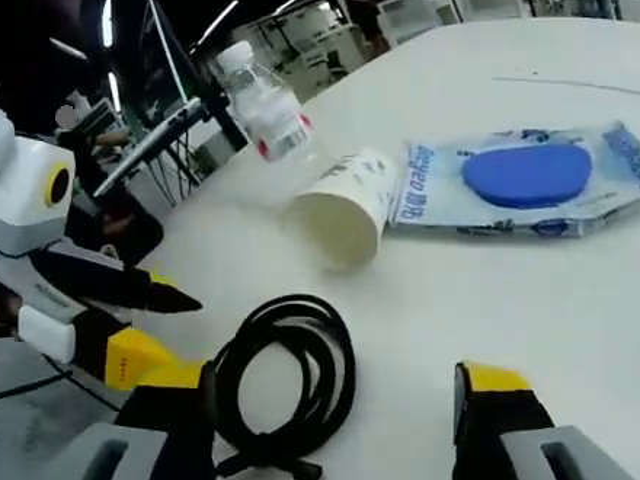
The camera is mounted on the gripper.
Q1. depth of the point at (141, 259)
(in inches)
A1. 18.1 inches

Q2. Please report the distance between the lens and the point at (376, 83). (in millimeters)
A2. 553 millimeters

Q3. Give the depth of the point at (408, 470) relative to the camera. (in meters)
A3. 0.108 meters

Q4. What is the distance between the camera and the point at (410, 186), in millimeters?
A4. 227 millimeters

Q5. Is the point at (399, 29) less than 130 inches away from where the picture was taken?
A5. Yes

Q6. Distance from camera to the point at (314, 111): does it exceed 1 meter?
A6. No

